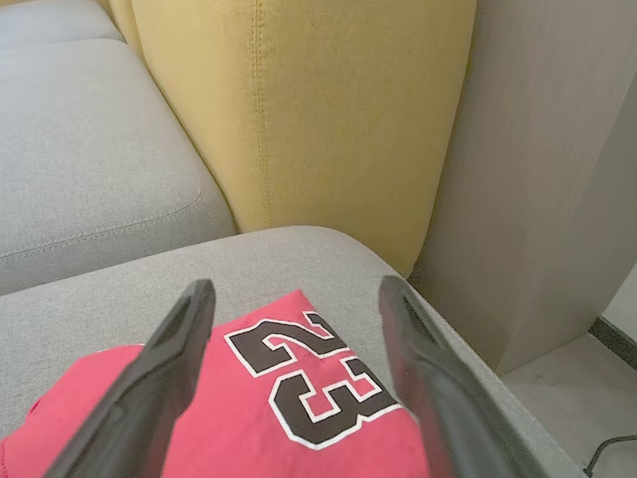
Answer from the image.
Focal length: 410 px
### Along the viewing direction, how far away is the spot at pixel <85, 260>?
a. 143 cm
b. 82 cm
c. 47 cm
c. 47 cm

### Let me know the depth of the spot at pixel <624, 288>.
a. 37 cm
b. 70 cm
b. 70 cm

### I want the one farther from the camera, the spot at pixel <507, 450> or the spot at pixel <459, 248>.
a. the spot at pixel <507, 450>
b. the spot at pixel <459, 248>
b. the spot at pixel <459, 248>

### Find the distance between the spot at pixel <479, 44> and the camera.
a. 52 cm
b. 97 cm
a. 52 cm

